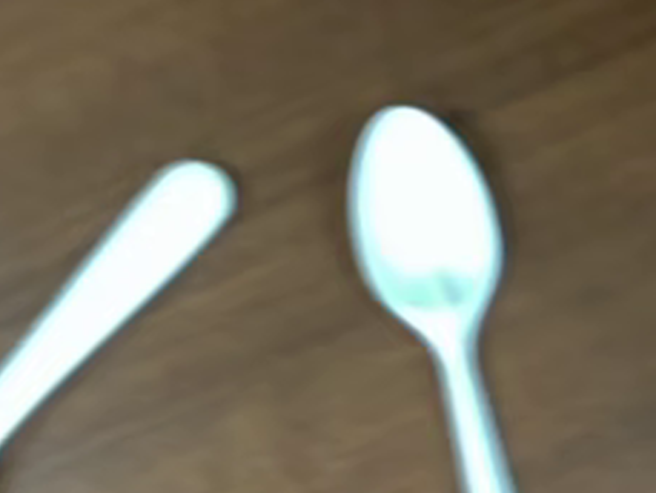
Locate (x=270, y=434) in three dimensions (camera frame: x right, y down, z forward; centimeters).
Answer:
(-1.7, 5.2, 26.1)

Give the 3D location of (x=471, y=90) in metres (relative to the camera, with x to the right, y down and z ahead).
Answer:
(0.041, -0.046, 0.278)

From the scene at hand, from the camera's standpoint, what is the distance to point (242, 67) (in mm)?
280

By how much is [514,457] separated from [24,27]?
0.20 metres

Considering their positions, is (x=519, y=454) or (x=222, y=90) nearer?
(x=519, y=454)

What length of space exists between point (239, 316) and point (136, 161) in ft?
0.18

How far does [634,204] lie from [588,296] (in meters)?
0.03

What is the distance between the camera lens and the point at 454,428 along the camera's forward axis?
0.856 feet

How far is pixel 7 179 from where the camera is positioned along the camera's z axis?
10.85 inches

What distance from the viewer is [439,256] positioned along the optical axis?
0.27 meters

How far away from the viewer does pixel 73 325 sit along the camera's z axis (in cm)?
26.6

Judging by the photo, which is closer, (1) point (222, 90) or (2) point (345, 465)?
(2) point (345, 465)

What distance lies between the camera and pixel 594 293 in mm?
267

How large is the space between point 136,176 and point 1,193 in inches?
1.65

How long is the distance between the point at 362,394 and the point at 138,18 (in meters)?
0.13

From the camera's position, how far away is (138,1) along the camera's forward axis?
285 mm

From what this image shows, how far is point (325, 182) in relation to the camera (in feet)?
0.90

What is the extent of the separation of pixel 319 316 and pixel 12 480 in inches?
3.91

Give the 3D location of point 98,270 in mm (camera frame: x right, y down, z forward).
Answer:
(-68, 7, 268)

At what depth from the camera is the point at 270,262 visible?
270 millimetres
